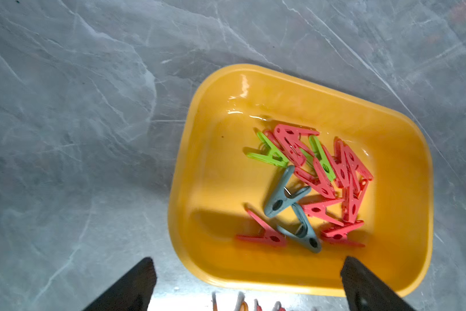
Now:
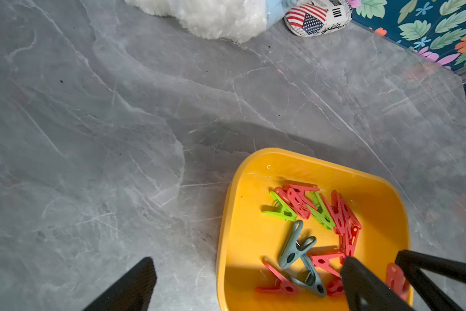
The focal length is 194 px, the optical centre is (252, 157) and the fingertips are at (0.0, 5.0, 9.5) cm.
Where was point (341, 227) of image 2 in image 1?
[344, 180]
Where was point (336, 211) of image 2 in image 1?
[339, 161]
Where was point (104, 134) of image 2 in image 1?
[66, 61]
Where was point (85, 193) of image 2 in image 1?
[46, 122]
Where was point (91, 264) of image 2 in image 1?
[54, 194]
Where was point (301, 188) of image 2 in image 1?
[295, 130]
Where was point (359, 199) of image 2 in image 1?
[372, 147]
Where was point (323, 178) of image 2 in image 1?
[325, 117]
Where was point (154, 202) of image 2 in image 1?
[122, 136]
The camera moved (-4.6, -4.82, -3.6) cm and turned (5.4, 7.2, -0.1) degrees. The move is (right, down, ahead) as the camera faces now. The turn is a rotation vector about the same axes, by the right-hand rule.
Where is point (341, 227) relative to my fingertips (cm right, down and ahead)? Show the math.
Match in image 1: (344, 180)
Lens distortion: small, but non-square pixels can throw off triangulation
Estimated depth ≈ 27.5 cm
Right of the camera ≈ 12.6 cm
Down from the camera ≈ 9.4 cm
From the fingertips = (right, down, depth) - fingertips = (12.6, 9.4, 27.5) - (0.0, 5.0, 9.5) = (12.6, 4.4, 18.0) cm
Would closing now pinch that exact spot? no
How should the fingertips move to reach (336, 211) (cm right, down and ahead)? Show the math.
Match in image 1: (339, 161)
Lens distortion: small, but non-square pixels can throw off triangulation
Estimated depth ≈ 28.5 cm
Right of the camera ≈ 12.4 cm
Down from the camera ≈ 7.4 cm
From the fingertips = (right, down, depth) - fingertips = (12.4, 7.4, 28.5) - (0.0, 5.0, 9.5) = (12.4, 2.4, 19.0) cm
Would closing now pinch that exact spot? no
